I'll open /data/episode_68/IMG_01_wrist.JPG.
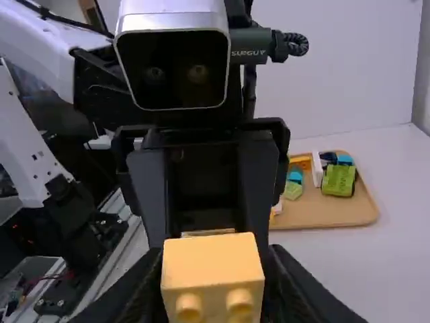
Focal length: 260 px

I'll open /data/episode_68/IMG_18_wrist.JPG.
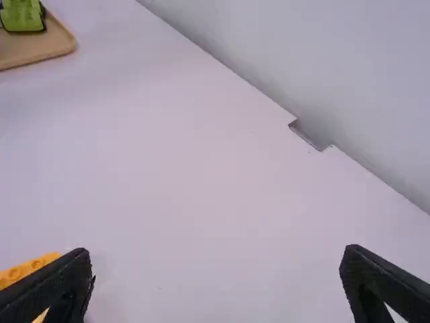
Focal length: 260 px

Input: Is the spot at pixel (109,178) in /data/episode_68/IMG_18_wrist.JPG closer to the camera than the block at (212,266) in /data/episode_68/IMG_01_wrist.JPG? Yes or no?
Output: No
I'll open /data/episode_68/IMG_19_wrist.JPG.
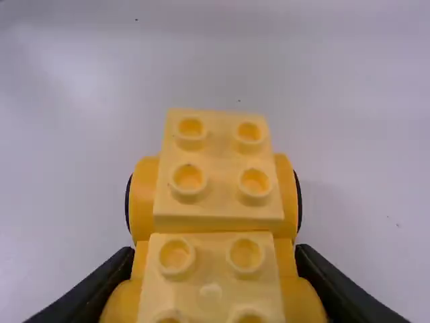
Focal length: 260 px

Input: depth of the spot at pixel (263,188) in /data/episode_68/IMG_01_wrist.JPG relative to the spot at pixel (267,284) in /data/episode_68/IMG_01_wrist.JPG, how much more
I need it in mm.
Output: 30 millimeters
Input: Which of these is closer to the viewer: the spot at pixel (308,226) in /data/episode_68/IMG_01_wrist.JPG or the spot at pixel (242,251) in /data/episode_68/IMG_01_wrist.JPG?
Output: The spot at pixel (242,251) in /data/episode_68/IMG_01_wrist.JPG
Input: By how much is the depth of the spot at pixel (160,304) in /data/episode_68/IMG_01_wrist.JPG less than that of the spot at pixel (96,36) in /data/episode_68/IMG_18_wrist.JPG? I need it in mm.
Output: 397 millimeters
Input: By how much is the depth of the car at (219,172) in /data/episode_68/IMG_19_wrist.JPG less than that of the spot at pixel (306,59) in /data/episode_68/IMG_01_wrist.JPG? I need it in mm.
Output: 611 millimeters
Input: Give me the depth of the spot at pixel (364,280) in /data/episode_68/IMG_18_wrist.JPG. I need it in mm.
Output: 80 millimeters
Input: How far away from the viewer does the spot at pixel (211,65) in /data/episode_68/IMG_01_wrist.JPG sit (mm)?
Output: 101 millimeters
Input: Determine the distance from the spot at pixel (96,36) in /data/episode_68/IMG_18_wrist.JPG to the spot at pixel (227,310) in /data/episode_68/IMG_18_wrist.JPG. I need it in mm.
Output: 501 millimeters
